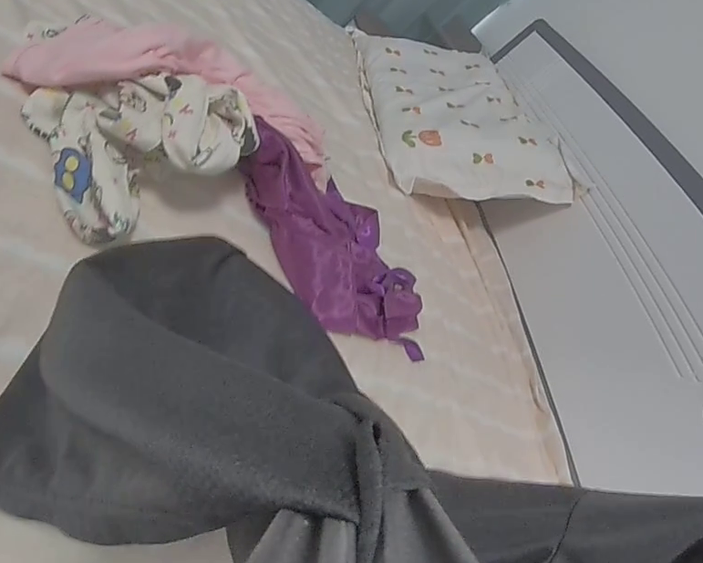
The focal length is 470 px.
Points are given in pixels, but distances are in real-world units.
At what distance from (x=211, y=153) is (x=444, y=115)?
0.696 metres

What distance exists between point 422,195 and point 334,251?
1.520 feet

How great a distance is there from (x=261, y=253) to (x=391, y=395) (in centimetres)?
21.5

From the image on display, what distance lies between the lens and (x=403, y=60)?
114.0cm

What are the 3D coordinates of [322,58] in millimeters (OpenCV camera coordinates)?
(-67, -498, 992)

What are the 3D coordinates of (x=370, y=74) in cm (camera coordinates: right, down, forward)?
(4.6, -50.3, 108.6)

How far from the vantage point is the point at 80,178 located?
35.6cm

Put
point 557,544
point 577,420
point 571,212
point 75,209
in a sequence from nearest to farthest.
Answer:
point 557,544 → point 75,209 → point 577,420 → point 571,212

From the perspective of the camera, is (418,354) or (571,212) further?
(571,212)

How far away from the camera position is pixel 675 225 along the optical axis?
0.734 metres

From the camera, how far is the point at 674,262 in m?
0.713

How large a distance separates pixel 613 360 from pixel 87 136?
0.808m

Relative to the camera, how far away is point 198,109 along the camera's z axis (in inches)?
15.20

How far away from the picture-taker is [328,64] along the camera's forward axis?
0.997 m

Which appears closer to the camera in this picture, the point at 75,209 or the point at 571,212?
the point at 75,209

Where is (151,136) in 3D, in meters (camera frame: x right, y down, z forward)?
(-0.170, -0.120, 0.372)

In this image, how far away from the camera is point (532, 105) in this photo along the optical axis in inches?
44.03

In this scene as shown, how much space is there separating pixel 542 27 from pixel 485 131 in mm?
588

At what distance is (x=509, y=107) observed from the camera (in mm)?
1061

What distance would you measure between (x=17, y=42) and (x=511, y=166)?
0.845m

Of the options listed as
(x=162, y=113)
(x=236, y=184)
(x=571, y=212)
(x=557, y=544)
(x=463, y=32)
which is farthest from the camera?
(x=463, y=32)

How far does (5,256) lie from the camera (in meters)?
0.298

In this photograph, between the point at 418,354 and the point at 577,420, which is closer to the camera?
the point at 418,354
